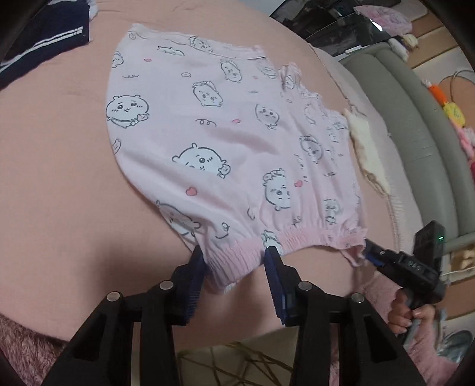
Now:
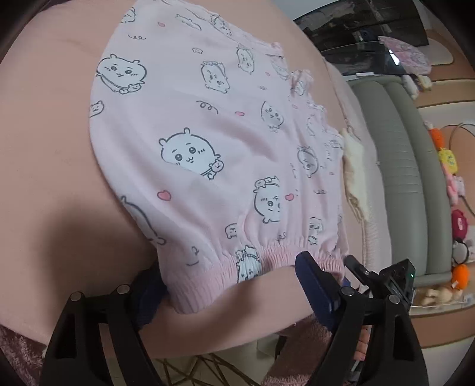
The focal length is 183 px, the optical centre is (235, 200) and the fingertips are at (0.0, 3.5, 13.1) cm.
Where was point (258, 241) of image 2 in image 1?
[274, 227]
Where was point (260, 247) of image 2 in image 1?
[277, 232]
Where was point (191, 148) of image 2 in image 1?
[200, 159]
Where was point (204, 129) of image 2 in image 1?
[208, 141]
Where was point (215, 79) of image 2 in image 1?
[208, 97]
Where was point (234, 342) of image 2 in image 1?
[265, 328]
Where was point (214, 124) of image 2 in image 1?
[215, 135]
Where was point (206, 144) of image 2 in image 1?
[212, 153]
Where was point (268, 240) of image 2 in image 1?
[283, 225]
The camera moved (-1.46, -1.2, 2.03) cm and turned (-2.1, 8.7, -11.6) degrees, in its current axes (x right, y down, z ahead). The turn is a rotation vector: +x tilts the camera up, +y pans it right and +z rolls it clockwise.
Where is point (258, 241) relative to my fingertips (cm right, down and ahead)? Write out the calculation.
In image 1: (274, 227)
Lens distortion: small
With the camera's turn undone = (274, 227) rotated by (2.1, -8.7, 11.6) degrees = (240, 224)
Parallax in x = 240 − 258 = -18 px
Pixels from centre = 240 − 235 = 5 px
Depth = (focal length × move right − pixels from centre × move ahead) / parallax = (183 × (-1.46) − 5 × 2.03) / (-18) = (-267.18 − 10.15) / (-18) = -277.33 / (-18) = 15.4 cm
Right of the camera ≈ 2.0 cm
Down from the camera ≈ 3.6 cm
From the fingertips = (right, down, depth) − fingertips = (2.0, 3.6, 15.4) − (0.0, 3.5, 13.1) = (2.0, 0.1, 2.3) cm
Would closing now pinch that exact spot? no
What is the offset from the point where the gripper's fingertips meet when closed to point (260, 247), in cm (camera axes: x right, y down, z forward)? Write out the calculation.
In image 1: (277, 232)
Lens distortion: small
With the camera's turn undone = (277, 232) rotated by (2.1, -8.7, 11.6) degrees = (242, 229)
Parallax in x = 242 − 260 = -18 px
Pixels from centre = 242 − 235 = 7 px
Depth = (focal length × move right − pixels from centre × move ahead) / parallax = (183 × (-1.46) − 7 × 2.03) / (-18) = (-267.18 − 14.21) / (-18) = -281.39 / (-18) = 15.6 cm
Right of the camera ≈ 2.2 cm
Down from the camera ≈ 4.2 cm
From the fingertips = (right, down, depth) − fingertips = (2.2, 4.2, 15.6) − (0.0, 3.5, 13.1) = (2.2, 0.7, 2.5) cm
Would closing now pinch that exact spot? no
